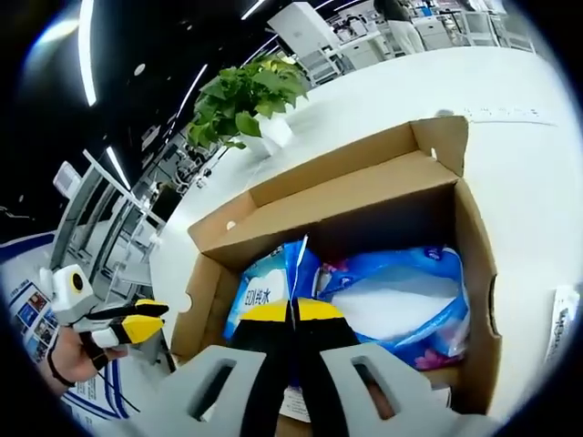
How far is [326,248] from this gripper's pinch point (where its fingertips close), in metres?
0.043

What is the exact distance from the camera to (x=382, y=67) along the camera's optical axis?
502mm

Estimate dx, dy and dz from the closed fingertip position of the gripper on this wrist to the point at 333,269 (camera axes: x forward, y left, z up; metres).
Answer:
(0.022, -0.022, 0.011)

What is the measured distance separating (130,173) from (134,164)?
0.301 metres

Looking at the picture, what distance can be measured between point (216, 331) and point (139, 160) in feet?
21.114

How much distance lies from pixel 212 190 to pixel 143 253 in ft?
5.633

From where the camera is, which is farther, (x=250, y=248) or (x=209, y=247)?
(x=209, y=247)

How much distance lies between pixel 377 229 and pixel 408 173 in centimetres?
5.7

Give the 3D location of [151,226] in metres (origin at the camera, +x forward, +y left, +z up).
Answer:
(1.742, 1.584, -0.126)

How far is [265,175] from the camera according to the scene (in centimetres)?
49.2

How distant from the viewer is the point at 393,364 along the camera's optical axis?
0.044m

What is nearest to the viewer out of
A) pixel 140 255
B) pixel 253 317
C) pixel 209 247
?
pixel 253 317

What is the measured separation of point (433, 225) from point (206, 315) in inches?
10.50

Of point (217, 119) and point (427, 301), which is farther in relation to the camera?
point (217, 119)

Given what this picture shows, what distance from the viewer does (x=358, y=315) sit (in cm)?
11.1

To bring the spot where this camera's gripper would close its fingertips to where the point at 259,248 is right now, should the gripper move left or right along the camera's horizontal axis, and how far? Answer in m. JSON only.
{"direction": "left", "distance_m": 0.044}

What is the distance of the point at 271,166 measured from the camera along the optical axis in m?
0.507

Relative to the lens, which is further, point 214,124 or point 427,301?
point 214,124

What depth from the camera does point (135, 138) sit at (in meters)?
3.767

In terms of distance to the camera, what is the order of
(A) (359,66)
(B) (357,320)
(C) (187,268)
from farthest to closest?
1. (A) (359,66)
2. (C) (187,268)
3. (B) (357,320)

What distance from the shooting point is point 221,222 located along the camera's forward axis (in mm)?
291

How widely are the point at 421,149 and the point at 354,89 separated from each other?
1.498 ft

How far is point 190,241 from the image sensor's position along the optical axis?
59.5cm

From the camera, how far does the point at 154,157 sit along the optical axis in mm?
4651

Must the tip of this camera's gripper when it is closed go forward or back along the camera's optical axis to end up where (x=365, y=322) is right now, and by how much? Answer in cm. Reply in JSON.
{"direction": "back", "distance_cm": 2.5}

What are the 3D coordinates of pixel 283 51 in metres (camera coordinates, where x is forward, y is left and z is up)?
(4.026, 0.248, 4.703)

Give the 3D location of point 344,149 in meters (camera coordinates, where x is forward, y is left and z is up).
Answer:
(0.245, -0.071, 0.089)
